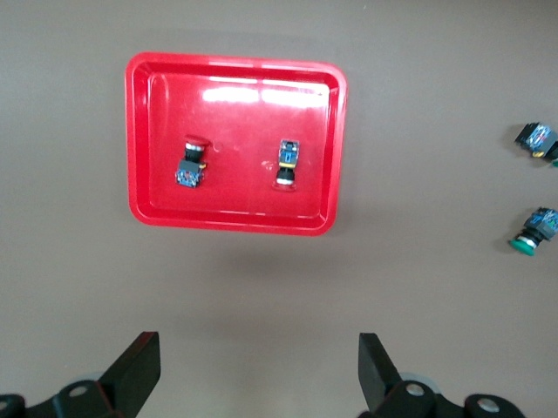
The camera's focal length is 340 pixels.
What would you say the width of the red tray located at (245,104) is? Approximately 331 millimetres
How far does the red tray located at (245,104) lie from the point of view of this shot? Approximately 532 millimetres
